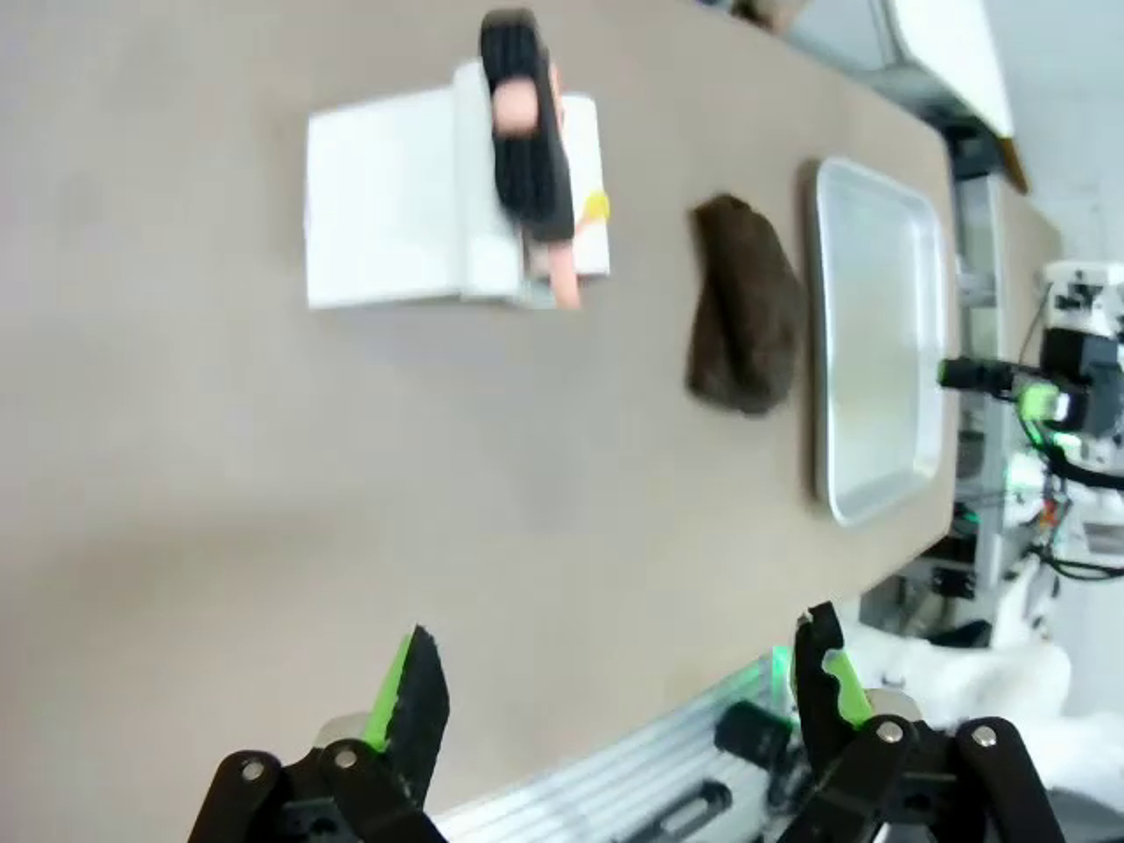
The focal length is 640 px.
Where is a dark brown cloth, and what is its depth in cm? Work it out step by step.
Location: (750, 317)
Opposite edges: (745, 411), (751, 209)
Apparent span = sqrt((751 - 745)**2 + (411 - 209)**2) = 202 px
True span ~ 15.6 cm
Depth = focal length * true span / apparent span = 640 * 15.6 / 202 = 49.4 cm
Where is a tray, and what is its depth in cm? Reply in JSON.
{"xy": [880, 250], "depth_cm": 64.2}
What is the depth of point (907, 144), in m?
0.697
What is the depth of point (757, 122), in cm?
50.5
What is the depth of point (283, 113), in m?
0.283
